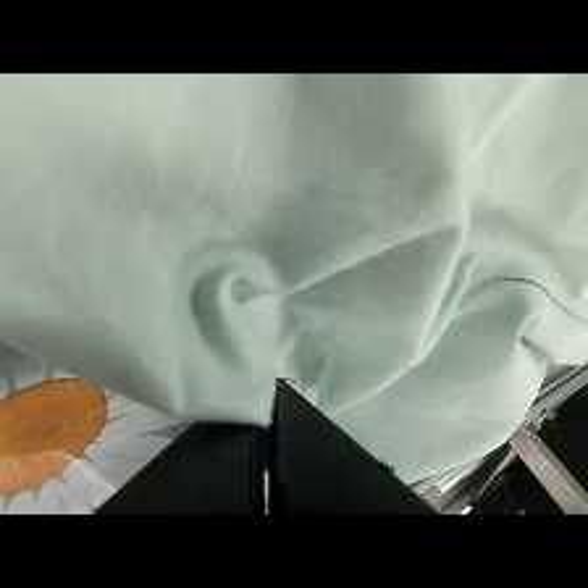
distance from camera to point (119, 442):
175 mm
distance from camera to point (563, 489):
540 mm
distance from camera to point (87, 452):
169 mm
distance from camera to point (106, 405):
161 mm
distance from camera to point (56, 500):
172 mm
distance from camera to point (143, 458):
186 mm
